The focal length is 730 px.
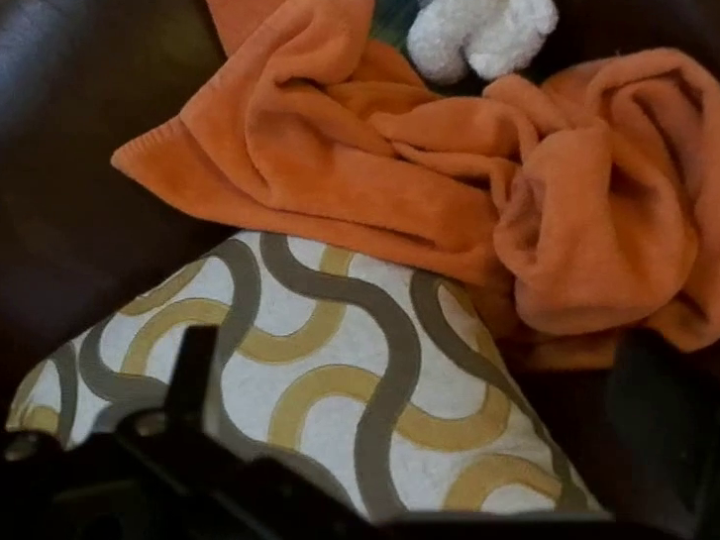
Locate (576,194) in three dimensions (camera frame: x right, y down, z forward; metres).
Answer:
(0.135, -0.048, 0.479)

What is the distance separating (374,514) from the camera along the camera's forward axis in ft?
1.47

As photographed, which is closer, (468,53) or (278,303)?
(278,303)

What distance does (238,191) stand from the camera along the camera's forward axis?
0.56 m

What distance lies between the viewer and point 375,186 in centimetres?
54.2

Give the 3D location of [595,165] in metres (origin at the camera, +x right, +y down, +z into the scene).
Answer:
(0.148, -0.066, 0.485)

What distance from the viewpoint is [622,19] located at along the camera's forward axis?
551 millimetres

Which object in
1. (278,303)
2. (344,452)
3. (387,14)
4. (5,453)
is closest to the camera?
(5,453)

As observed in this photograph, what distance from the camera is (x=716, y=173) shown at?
529 mm

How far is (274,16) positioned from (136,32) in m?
0.14

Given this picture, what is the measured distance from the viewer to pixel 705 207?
0.54m

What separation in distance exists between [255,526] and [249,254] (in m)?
0.47

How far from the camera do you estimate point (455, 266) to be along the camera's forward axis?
1.790 feet

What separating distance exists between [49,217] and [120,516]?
1.762ft

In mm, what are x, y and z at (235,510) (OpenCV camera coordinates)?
(-15, 29, 86)

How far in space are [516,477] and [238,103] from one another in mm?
331

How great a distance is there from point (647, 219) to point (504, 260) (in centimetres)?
10.2

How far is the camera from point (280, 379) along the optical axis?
48.9 centimetres

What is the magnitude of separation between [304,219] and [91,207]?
0.19m

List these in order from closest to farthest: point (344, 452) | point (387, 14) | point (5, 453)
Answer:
point (5, 453) < point (344, 452) < point (387, 14)

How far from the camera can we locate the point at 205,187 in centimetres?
56.9

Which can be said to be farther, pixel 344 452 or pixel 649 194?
pixel 649 194

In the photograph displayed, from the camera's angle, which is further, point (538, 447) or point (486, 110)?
point (486, 110)
